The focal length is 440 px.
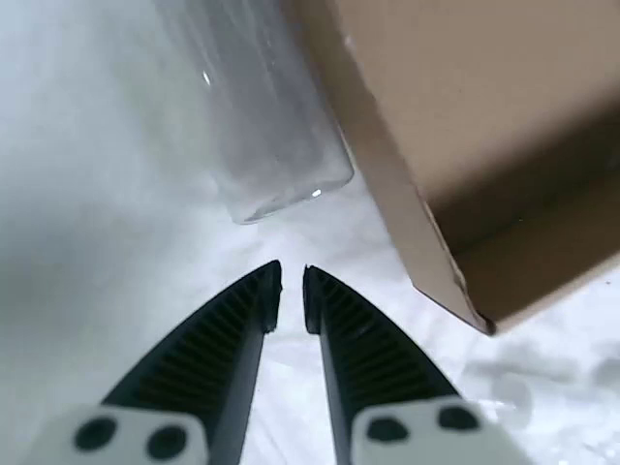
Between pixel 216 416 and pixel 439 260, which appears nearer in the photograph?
pixel 216 416

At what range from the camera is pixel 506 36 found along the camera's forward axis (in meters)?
0.183

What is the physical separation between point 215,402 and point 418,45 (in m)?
0.154

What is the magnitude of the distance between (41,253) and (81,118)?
2.00 inches

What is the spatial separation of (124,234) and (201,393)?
95mm

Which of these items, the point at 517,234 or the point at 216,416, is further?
the point at 517,234

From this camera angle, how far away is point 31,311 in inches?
6.34

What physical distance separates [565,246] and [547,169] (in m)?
0.050

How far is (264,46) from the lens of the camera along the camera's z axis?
16.7 centimetres

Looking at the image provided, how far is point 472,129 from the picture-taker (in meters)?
0.185

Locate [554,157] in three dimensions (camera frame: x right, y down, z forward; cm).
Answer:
(10.5, -3.3, 19.4)

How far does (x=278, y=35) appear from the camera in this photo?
0.167 meters

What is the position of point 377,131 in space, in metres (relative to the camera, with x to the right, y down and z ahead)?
(0.019, -0.032, 0.136)

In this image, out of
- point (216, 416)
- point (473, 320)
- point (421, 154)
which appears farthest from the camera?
point (421, 154)

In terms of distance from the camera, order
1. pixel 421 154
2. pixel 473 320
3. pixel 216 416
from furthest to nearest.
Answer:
pixel 421 154 → pixel 473 320 → pixel 216 416

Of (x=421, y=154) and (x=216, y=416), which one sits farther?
(x=421, y=154)

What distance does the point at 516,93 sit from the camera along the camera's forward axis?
18.7 cm

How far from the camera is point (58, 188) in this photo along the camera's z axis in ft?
0.516

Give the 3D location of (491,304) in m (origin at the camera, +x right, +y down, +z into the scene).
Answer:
(0.057, 0.024, 0.144)

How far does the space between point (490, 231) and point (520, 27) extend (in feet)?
0.283

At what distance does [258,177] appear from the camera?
0.555 ft

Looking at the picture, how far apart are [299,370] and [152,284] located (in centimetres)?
6.7

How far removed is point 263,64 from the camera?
0.167 meters
